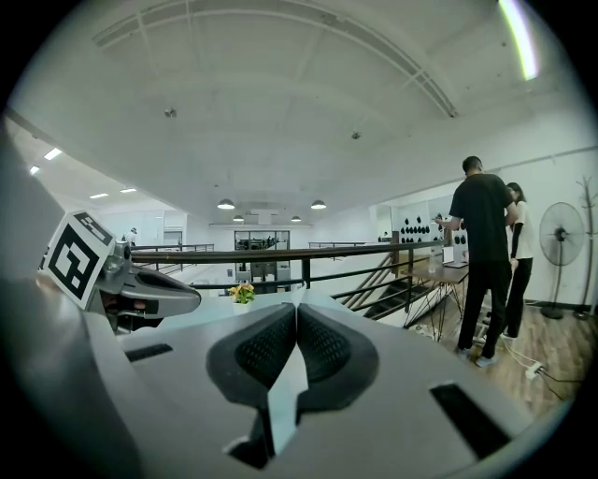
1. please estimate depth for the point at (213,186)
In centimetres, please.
428 centimetres
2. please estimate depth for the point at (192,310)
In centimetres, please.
15 centimetres
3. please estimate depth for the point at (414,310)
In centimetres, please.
148 centimetres
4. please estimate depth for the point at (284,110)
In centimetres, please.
213 centimetres
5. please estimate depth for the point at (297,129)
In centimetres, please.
265 centimetres
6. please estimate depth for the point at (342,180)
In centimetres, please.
452 centimetres
